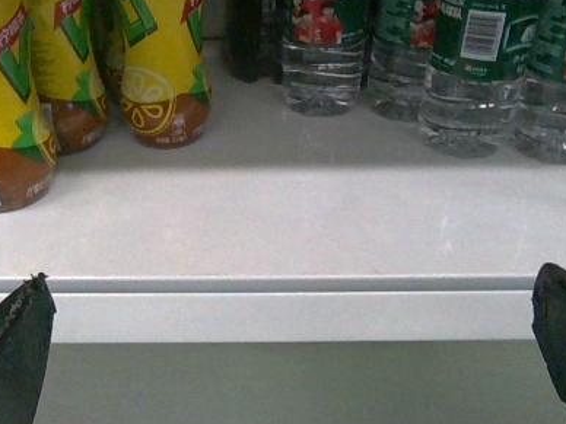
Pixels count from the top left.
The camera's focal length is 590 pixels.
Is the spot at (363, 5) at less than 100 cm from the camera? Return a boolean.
True

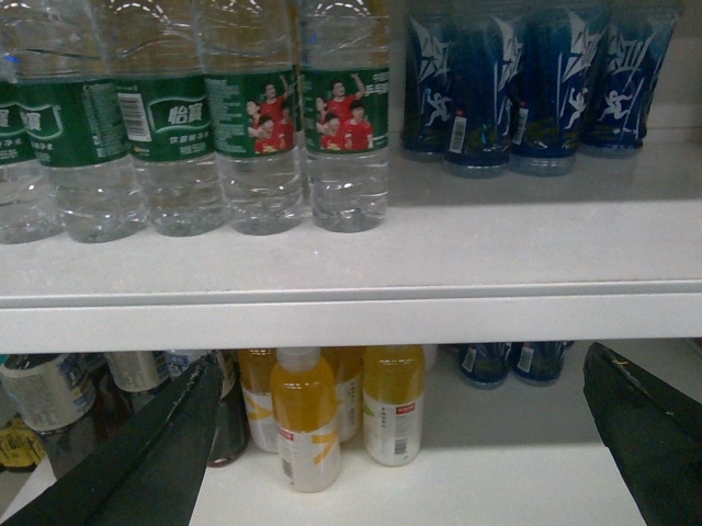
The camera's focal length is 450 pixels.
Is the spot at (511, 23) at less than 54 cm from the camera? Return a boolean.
True

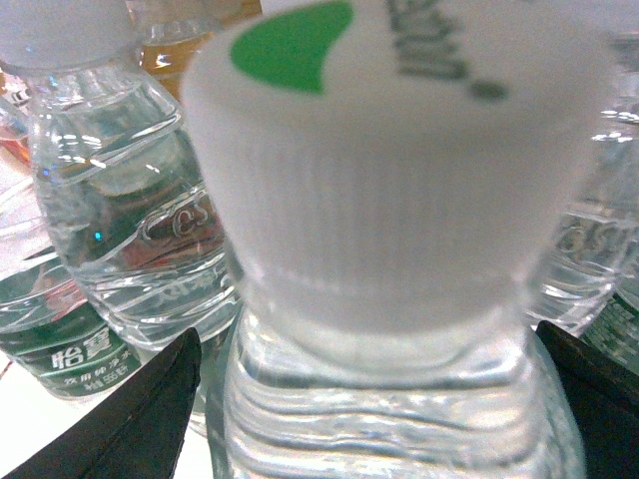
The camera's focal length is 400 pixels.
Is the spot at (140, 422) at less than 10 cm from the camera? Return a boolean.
True

